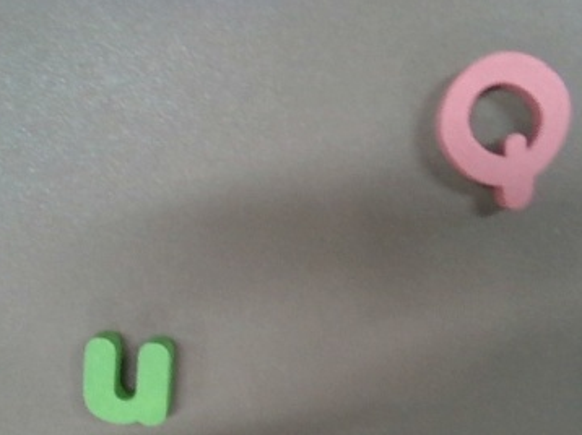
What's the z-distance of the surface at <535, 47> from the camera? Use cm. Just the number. 17.1
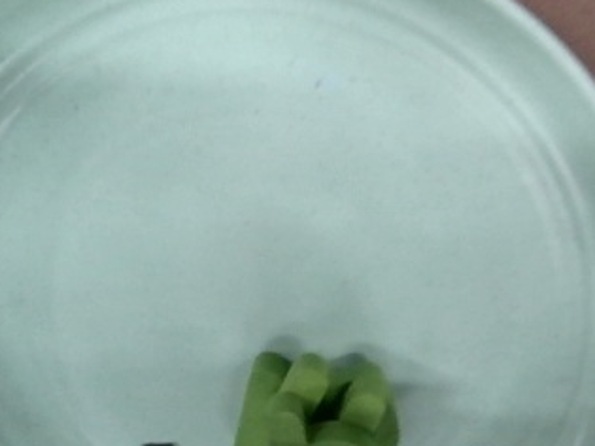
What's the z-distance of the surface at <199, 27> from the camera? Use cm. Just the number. 16.9
